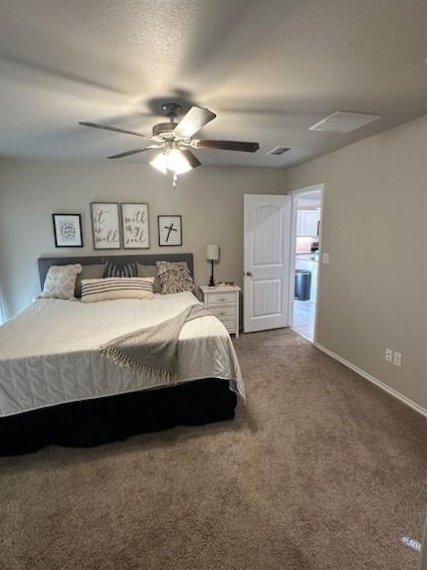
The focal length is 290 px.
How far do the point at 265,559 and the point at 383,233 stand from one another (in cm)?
266

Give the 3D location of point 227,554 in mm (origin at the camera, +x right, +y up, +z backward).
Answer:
(66, -1286, -1391)

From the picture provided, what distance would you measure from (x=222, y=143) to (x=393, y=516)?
2501 millimetres

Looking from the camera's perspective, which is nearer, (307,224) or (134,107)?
(134,107)

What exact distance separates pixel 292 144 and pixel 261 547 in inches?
129

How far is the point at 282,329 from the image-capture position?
4.51 meters

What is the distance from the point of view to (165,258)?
4089 mm

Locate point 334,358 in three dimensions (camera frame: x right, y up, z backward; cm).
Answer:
(145, -88, -351)

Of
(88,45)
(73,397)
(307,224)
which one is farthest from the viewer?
(307,224)

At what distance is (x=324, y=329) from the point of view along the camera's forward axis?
12.2 ft

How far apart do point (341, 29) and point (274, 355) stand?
305cm

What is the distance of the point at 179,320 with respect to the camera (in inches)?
97.5

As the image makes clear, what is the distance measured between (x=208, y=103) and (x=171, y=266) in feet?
7.30

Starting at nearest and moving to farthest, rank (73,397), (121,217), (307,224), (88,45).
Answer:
(88,45) < (73,397) < (121,217) < (307,224)

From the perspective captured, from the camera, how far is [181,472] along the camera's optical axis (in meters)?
1.86

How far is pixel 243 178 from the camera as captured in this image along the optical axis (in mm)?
4288

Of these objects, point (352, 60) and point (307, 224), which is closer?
point (352, 60)

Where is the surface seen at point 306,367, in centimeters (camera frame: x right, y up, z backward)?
(105, -93, -328)

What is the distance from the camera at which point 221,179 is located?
420 centimetres

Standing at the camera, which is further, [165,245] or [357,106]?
[165,245]

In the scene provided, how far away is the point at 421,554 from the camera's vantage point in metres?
0.77

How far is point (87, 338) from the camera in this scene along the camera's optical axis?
2195mm

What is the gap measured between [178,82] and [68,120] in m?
1.11
